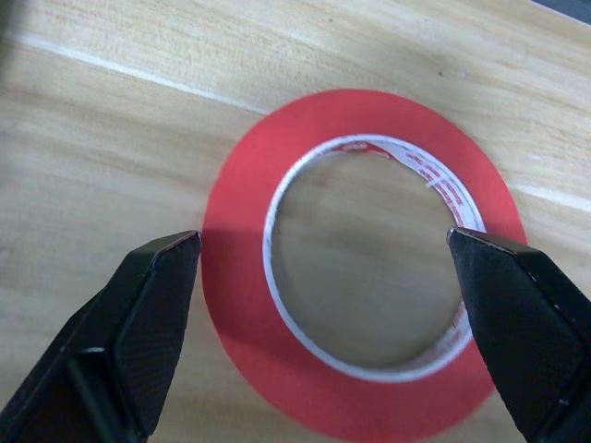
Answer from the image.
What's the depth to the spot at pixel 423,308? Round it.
Approx. 0.12 m
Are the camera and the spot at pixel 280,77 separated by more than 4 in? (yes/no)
Yes
